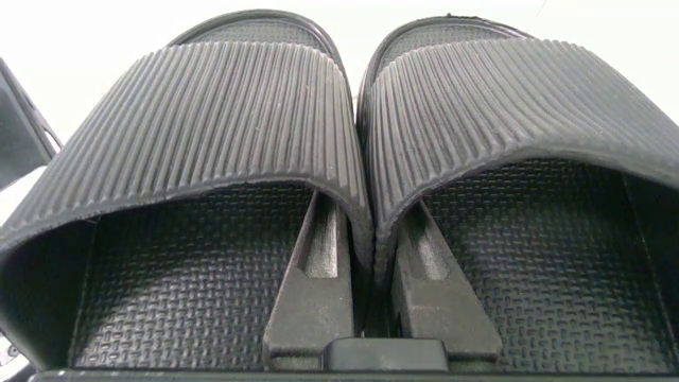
range to pixel 267,209	4.1 inches
distance from camera to pixel 261,204	4.1 inches
estimated 3D distance, pixel 261,204 to pixel 267,209	0.1 inches
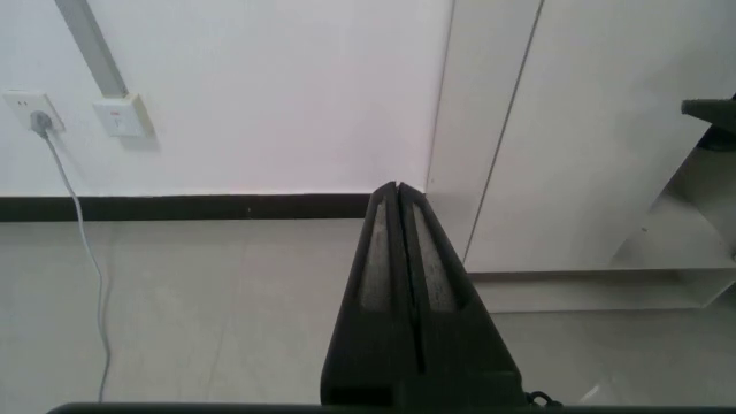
range to pixel 312,321	22.8 inches
distance from camera to pixel 21,247	25.3 inches
estimated 3D distance, the cabinet seen at 575,137 to pixel 239,345	20.2 inches
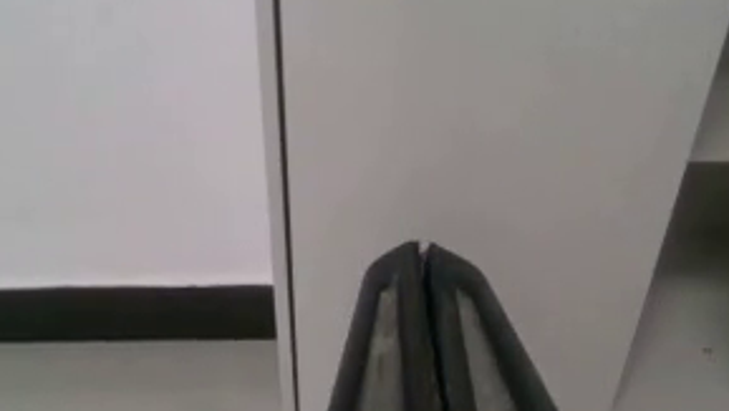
range to pixel 240,384	27.1 inches
distance from camera to pixel 490,230	17.2 inches
estimated 3D distance, pixel 452,6 to pixel 223,364	17.0 inches
